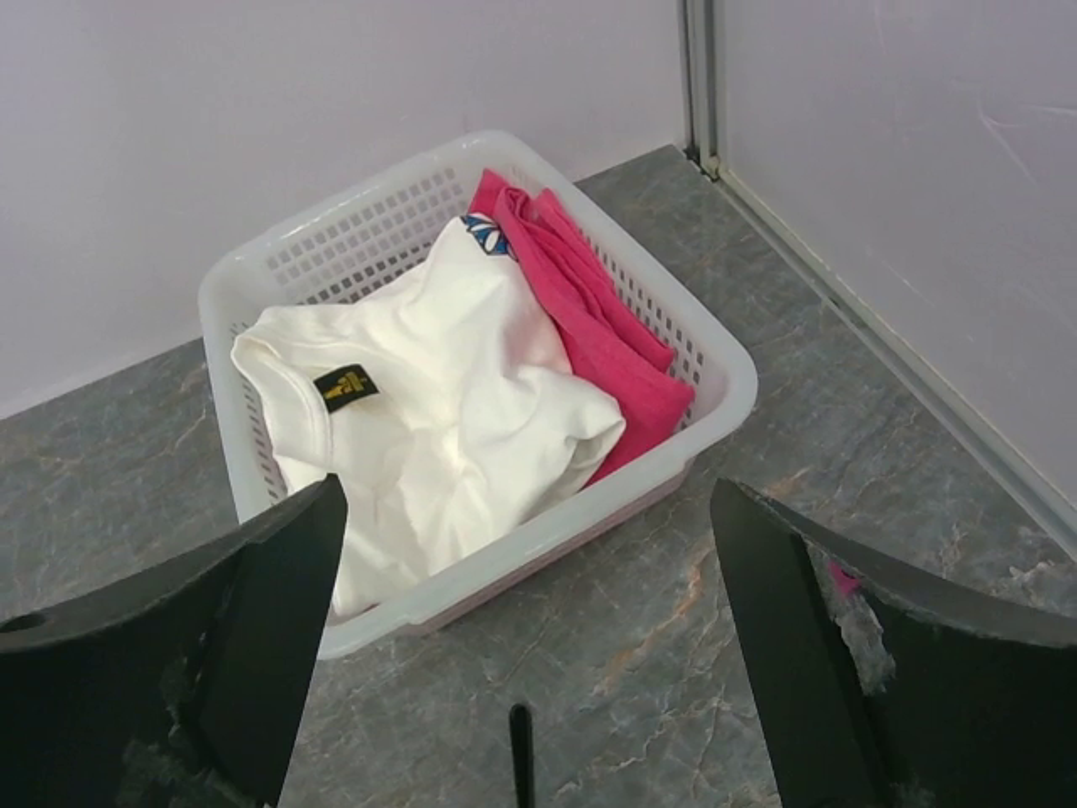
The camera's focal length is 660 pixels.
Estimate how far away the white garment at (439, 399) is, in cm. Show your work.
Real size ≈ 18.1 cm
Edges: (283, 475), (559, 342)
Apparent size = √((559 − 283)² + (475 − 342)²) = 306 px
Depth = focal length × real size / apparent size = 660 × 18.1 / 306 = 39.0 cm
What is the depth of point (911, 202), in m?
0.41
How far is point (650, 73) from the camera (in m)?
0.59
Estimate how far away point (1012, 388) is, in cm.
38.7
